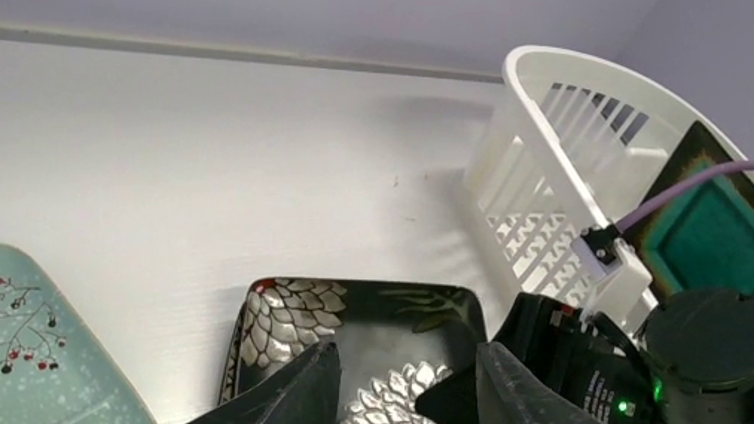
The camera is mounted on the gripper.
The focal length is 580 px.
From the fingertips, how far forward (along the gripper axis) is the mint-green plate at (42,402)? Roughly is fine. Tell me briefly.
To be level with the mint-green plate at (42,402), the gripper must still advance 4 inches.
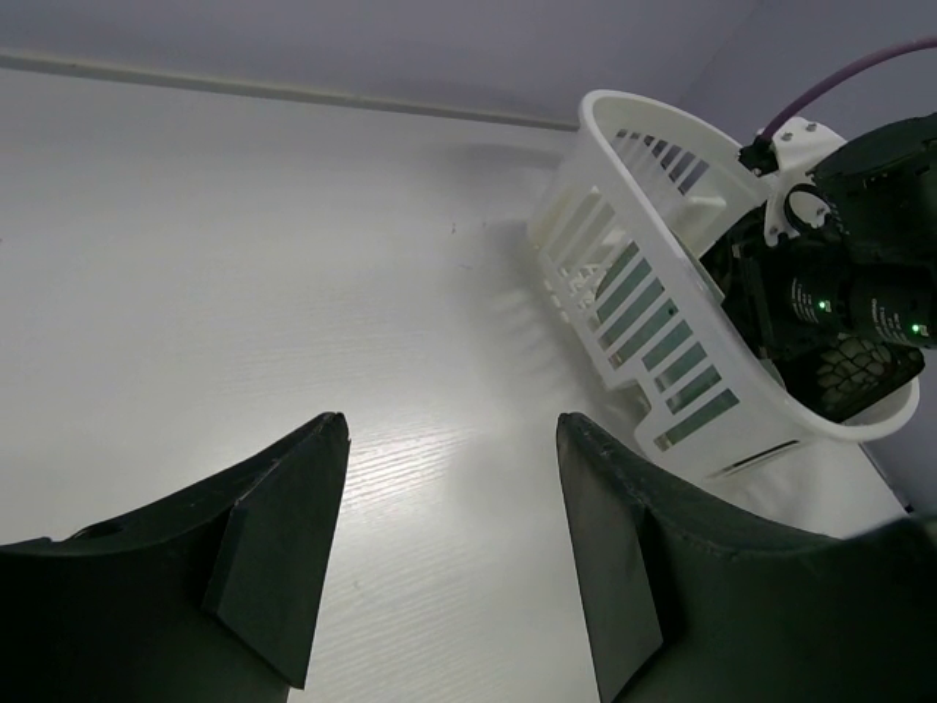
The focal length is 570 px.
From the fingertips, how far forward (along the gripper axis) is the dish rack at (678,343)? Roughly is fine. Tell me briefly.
To be level with the dish rack at (678,343), the gripper must still advance 8 inches.
